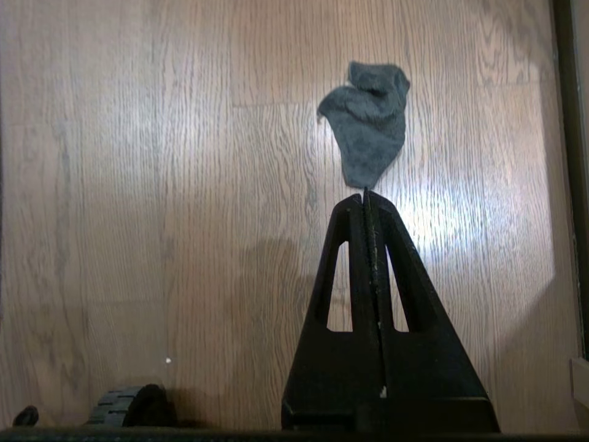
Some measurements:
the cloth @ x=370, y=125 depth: 0.568 metres
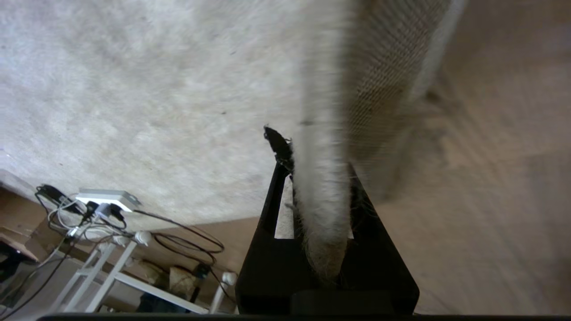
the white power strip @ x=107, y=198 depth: 0.837 metres
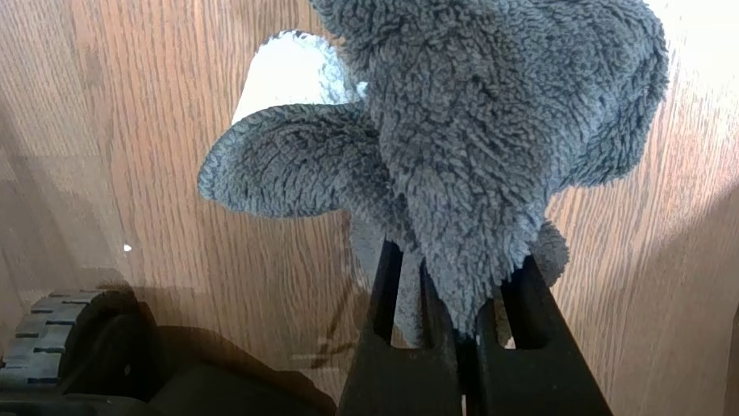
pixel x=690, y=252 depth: 0.476 metres
